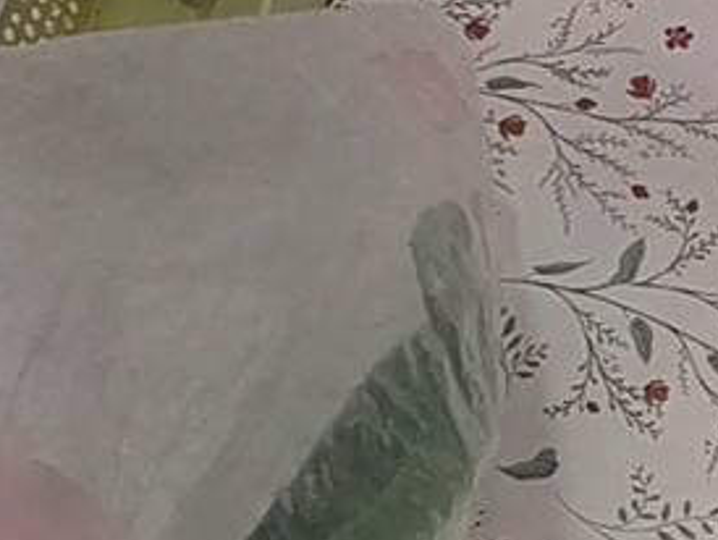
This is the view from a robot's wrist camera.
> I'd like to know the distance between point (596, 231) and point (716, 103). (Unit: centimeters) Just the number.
10.0
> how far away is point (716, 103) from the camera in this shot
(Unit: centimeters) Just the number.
44.2
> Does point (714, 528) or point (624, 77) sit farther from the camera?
point (624, 77)
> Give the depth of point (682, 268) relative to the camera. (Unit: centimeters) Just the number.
41.1
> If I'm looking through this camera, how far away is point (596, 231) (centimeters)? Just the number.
43.4
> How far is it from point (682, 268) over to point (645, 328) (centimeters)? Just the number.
3.6
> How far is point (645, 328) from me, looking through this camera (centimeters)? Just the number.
40.5
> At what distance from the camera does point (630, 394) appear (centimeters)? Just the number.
39.5
